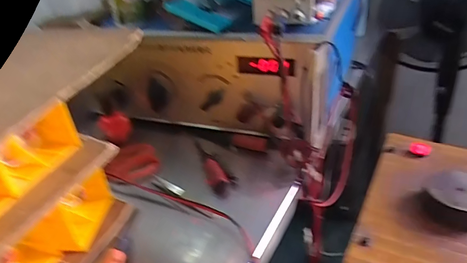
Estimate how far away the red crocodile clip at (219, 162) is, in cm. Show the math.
Edge pixels: (194, 142), (237, 181)
Actual span ≈ 8.1 cm
Span in pixels = √((237 − 194)² + (181 − 142)²) = 58 px
Focal length ≈ 360 px
Distance from the camera = focal length × actual span ÷ span in pixels = 360 × 8.1 ÷ 58 = 50.3 cm
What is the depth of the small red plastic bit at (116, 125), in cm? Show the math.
Edge pixels: (97, 125), (132, 126)
Actual span ≈ 5.4 cm
Span in pixels = √((132 − 97)² + (126 − 125)²) = 35 px
Distance from the camera = focal length × actual span ÷ span in pixels = 360 × 5.4 ÷ 35 = 55.5 cm
